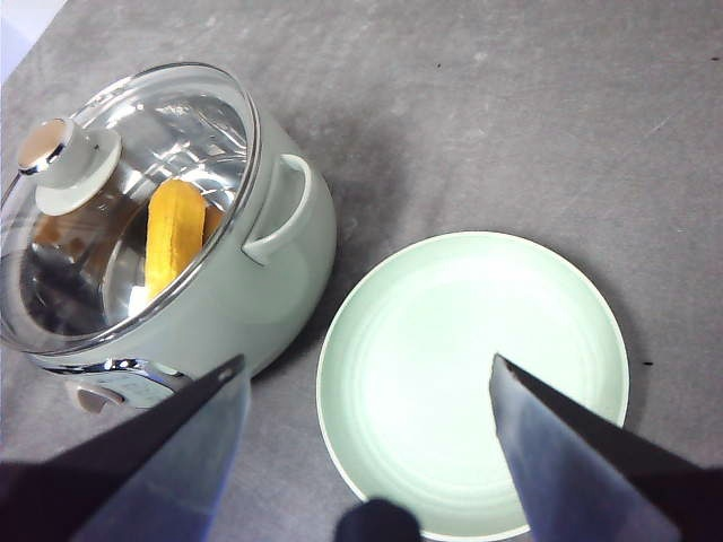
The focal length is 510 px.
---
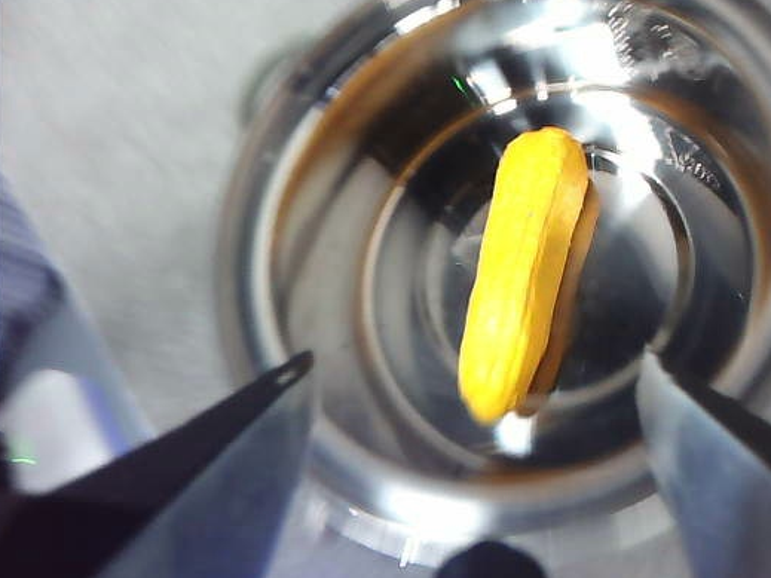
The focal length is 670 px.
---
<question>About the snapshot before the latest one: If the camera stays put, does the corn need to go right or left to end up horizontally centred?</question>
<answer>Right.</answer>
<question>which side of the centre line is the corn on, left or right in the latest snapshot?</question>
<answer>Right.</answer>
